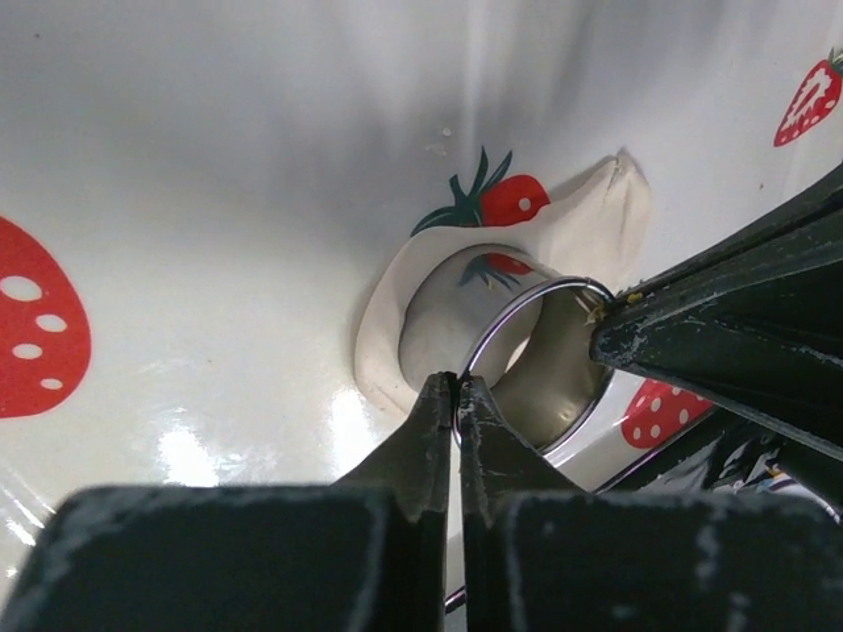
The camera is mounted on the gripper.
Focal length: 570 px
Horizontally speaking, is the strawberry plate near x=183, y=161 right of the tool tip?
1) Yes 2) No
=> 2
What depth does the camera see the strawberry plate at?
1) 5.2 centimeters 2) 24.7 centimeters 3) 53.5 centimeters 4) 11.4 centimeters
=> 4
